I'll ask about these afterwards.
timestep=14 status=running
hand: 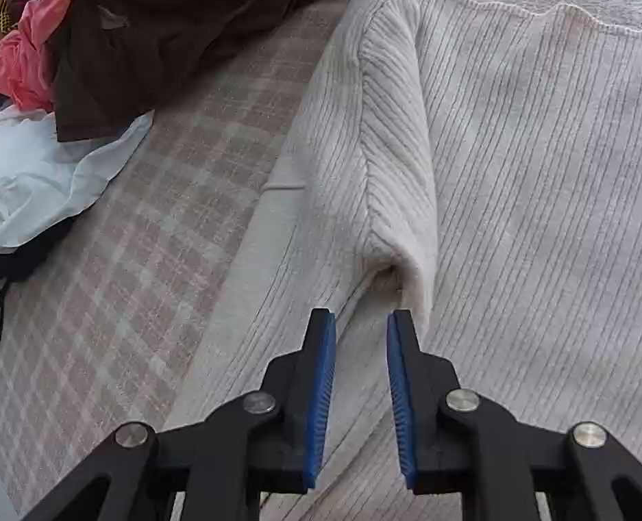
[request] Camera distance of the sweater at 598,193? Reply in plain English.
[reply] Around 14.5 cm.
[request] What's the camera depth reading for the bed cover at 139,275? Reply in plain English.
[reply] I'd say 27.8 cm.
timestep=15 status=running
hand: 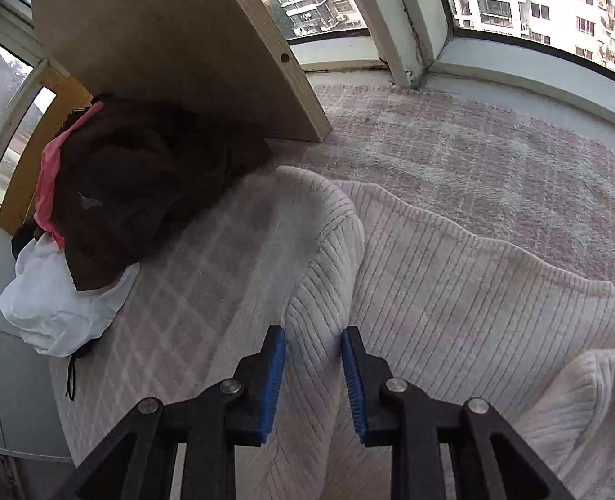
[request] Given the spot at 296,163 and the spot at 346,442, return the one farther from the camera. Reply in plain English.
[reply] That's the spot at 296,163.
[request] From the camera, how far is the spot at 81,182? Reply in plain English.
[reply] I'd say 17.8 cm.
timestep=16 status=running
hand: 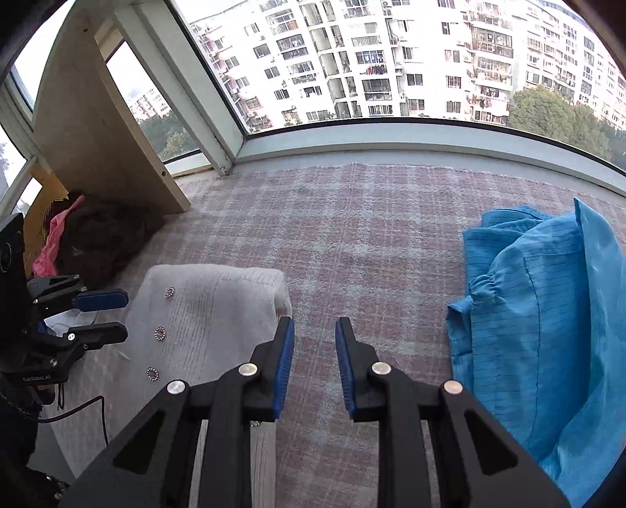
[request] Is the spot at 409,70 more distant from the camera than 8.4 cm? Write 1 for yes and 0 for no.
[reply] 1
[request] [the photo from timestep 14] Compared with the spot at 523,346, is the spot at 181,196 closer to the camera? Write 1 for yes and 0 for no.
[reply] 0
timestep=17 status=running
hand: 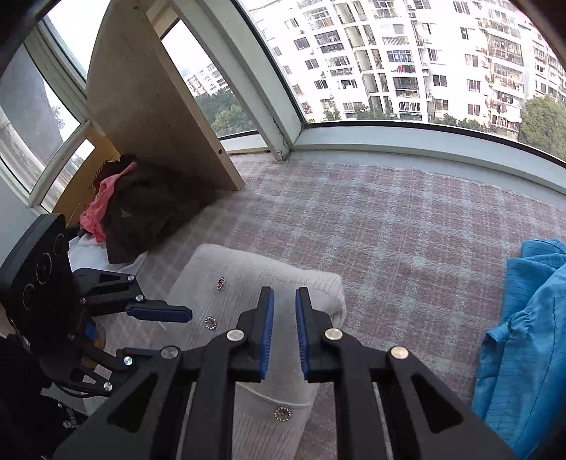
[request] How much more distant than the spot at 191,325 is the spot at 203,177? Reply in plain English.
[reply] By about 18.2 cm.
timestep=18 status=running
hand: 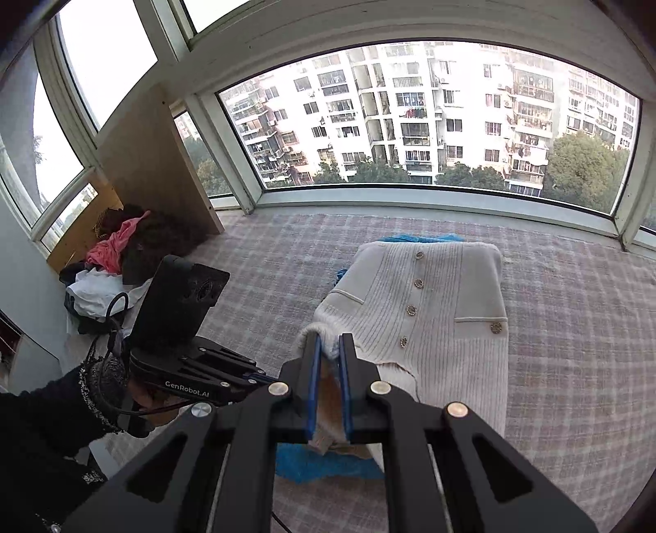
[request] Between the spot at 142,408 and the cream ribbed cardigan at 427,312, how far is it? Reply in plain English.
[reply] About 22.2 cm apart.
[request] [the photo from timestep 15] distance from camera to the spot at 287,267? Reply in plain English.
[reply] That's 14.8 cm.
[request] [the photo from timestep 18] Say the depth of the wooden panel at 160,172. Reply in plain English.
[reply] Somewhere near 50.0 cm.
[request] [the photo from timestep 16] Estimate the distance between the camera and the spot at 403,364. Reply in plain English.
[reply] Approximately 15.0 cm.
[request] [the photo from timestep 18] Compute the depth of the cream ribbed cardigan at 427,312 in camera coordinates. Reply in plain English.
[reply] The depth is 20.3 cm.
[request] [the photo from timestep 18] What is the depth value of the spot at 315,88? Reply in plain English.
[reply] Estimated at 35.1 cm.
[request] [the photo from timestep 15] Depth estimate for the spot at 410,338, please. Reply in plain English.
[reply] Estimated at 11.6 cm.
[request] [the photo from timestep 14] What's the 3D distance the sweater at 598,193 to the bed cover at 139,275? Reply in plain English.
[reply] Best guess: 27.9 cm.
